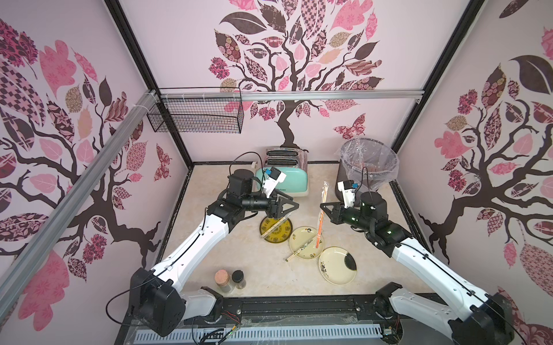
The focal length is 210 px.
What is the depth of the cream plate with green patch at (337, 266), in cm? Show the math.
True span ≈ 15.4 cm
Opposite edges: (318, 266), (356, 266)
Span in pixels = 356 - 318 = 38 px
Distance from the camera = focal length · true span / span in pixels = 210 · 15.4 / 38 = 85.1 cm
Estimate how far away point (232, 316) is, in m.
0.730
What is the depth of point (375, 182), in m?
0.883
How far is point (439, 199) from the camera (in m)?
0.831
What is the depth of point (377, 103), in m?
1.013
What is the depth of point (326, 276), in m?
0.827
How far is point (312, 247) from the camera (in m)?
0.897
